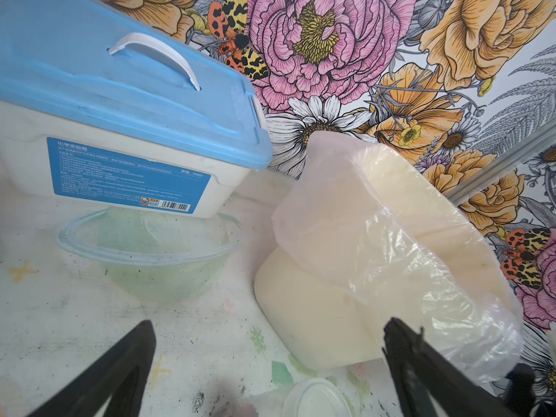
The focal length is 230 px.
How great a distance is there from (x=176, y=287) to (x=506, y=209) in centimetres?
94.1

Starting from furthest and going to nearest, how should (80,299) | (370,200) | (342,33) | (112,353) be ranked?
(342,33) → (80,299) → (370,200) → (112,353)

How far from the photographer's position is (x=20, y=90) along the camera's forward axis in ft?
0.621

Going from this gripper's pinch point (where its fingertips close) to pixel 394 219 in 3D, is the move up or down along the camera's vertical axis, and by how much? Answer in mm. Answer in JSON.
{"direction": "up", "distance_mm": 39}

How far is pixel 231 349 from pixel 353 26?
22.59 inches

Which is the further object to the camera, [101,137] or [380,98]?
[380,98]

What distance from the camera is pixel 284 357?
0.364 metres

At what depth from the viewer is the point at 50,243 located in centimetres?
28.6

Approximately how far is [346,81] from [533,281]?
70.9 cm

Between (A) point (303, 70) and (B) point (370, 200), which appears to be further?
(A) point (303, 70)

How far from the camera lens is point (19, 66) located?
19.9cm

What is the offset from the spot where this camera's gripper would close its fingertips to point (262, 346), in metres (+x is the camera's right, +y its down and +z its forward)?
(-0.022, 0.146, 0.261)

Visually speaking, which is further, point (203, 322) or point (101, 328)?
point (203, 322)

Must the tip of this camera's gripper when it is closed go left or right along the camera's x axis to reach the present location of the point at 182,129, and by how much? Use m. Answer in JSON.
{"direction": "left", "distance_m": 0.106}

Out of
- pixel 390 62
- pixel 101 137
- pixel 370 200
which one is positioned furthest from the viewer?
pixel 390 62

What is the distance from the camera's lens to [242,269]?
0.412m

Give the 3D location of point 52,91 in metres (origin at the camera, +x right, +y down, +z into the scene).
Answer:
(-0.200, -0.097, 0.201)

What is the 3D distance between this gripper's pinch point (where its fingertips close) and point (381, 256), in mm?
152

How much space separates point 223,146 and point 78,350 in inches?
10.28

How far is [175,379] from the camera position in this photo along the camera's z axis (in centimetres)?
27.9

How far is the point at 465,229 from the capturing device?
346 millimetres

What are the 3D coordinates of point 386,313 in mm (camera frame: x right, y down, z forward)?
(100, 90, 221)

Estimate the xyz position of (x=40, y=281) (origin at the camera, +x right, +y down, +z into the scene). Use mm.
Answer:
(-270, 78, 262)

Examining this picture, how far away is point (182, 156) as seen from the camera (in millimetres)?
295

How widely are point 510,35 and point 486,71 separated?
68 millimetres

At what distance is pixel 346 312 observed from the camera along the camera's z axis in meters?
0.269

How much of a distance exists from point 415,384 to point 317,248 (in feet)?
0.554
